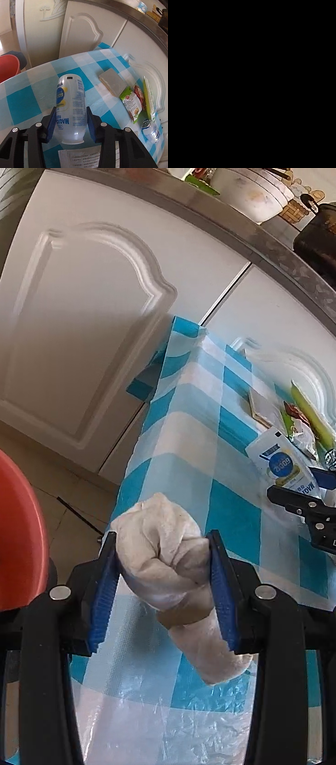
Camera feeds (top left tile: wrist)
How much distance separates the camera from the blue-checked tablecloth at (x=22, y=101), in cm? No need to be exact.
12 centimetres.
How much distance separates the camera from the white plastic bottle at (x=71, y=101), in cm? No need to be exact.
9 centimetres.
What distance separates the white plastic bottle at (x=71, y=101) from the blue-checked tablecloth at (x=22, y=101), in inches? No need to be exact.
3 inches.
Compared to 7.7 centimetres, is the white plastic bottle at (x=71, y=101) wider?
No.
